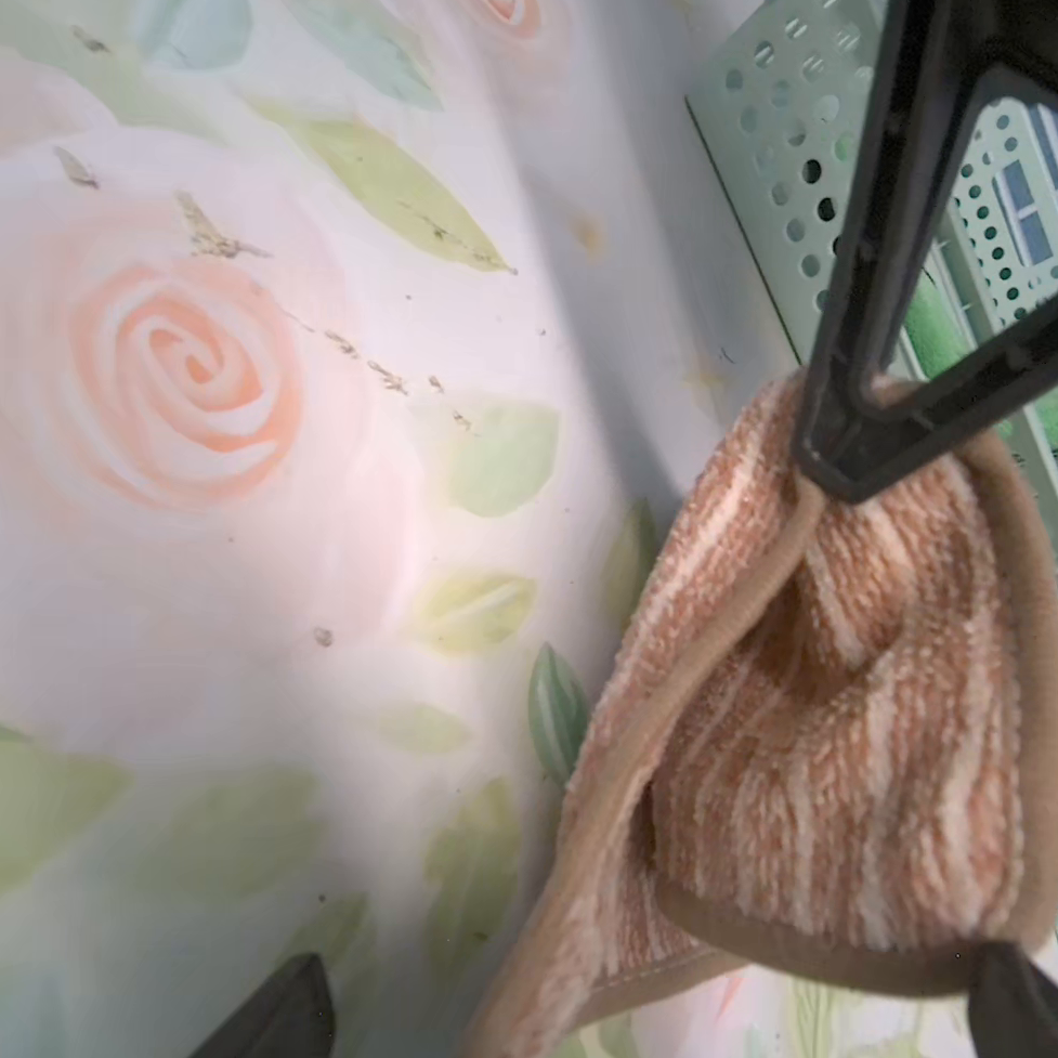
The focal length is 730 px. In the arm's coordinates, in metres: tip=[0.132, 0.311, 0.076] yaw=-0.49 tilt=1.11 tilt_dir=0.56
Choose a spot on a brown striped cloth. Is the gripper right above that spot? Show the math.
Brown striped cloth: pixel (820, 782)
Going straight down, the gripper lands at: (387, 949)
Offset right in the image ≈ 0.037 m
Offset up in the image ≈ 0.026 m
Image right, in the arm's axes = (cos(yaw), sin(yaw)) = (cos(-0.49), sin(-0.49)) = (0.882, -0.471)
Image up, in the arm's axes = (-sin(yaw), cos(yaw)) = (0.471, 0.882)
Move = offset right × image right + offset up × image up = 0.037 × (0.882, -0.471) + 0.026 × (0.471, 0.882) = (0.045, 0.006) m
Goal = tip + move = (0.132, 0.311) + (0.045, 0.006) = (0.177, 0.317) m
Distance to move = √(0.045² + 0.006²) = 0.045 m
Lined up (within 0.02 m)? 0.045 ≥ 0.02, so no
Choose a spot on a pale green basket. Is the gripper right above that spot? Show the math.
Pale green basket: pixel (776, 105)
Going straight down, the gripper lands at: (387, 949)
Offset right in the image ≈ 0.101 m
Offset up in the image ≈ 0.277 m
Image right, in the arm's axes = (cos(yaw), sin(yaw)) = (cos(-0.49), sin(-0.49)) = (0.882, -0.471)
Image up, in the arm's axes = (-sin(yaw), cos(yaw)) = (0.471, 0.882)
Move = offset right × image right + offset up × image up = 0.101 × (0.882, -0.471) + 0.277 × (0.471, 0.882) = (0.220, 0.197) m
Goal = tip + move = (0.132, 0.311) + (0.220, 0.197) = (0.352, 0.508) m
Distance to move = √(0.220² + 0.197²) = 0.295 m
Lined up (within 0.02 m)? 0.295 ≥ 0.02, so no
